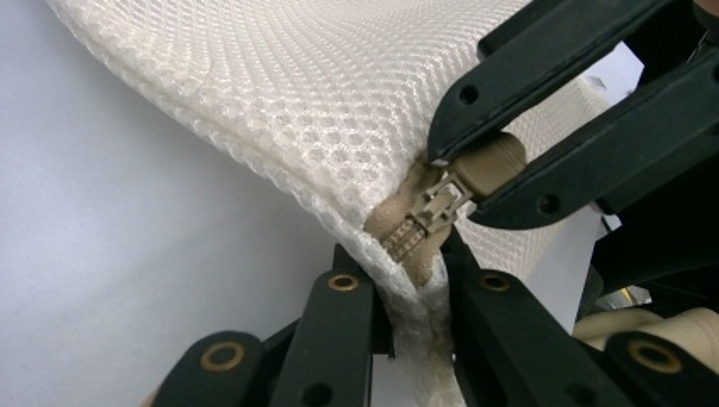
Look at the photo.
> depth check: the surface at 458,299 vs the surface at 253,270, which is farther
The surface at 253,270
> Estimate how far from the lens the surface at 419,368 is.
About 6.8 cm
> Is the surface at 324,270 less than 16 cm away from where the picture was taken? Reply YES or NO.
YES
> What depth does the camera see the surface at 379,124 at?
About 6.9 cm
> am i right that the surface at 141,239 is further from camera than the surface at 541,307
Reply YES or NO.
YES
